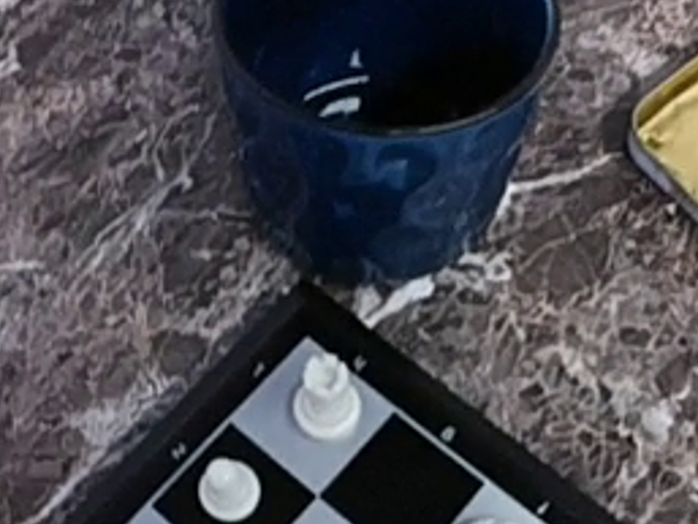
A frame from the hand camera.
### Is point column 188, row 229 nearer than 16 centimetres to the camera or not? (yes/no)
no

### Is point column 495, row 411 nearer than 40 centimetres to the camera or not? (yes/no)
yes

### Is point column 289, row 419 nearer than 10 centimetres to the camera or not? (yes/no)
no

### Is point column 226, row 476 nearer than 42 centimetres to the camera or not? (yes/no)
yes

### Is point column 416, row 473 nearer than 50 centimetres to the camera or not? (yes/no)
yes

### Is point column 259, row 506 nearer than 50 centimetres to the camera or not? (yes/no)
yes

